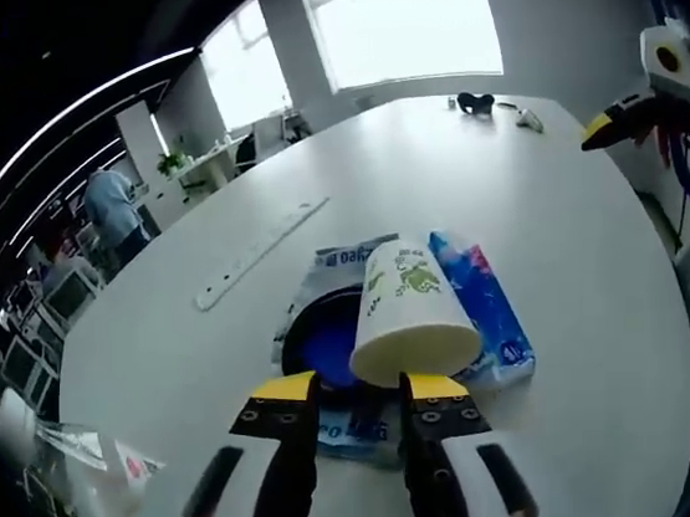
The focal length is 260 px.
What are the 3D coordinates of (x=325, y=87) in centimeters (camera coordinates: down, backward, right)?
(-181.3, -236.7, -22.1)

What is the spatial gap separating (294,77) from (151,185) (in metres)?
3.37

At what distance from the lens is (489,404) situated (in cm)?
14.2

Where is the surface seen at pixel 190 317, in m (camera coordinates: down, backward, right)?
(0.082, -0.317, -0.217)

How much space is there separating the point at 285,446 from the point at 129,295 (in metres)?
0.61

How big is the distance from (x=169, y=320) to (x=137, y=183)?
5.33 meters

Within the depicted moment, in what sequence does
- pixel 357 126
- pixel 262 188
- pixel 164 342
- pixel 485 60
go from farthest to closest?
1. pixel 485 60
2. pixel 357 126
3. pixel 262 188
4. pixel 164 342

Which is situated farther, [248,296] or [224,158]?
[224,158]

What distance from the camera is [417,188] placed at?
1.348ft

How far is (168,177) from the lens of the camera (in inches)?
105.29

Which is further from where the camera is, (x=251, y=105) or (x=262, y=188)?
(x=251, y=105)

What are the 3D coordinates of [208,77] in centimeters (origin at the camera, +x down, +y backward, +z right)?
(-290.2, -305.8, -221.0)

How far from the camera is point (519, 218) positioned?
0.28m

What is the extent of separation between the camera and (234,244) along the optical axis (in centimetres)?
44.6

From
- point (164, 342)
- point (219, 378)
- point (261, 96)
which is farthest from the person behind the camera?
point (261, 96)

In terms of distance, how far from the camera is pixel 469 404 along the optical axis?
2.96 inches

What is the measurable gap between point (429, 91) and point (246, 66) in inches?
98.02

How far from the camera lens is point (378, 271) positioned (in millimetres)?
161

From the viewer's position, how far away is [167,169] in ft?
8.67

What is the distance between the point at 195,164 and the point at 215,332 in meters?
3.10

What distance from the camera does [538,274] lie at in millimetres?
208

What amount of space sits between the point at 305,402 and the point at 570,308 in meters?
0.23

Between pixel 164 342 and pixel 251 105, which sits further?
pixel 251 105
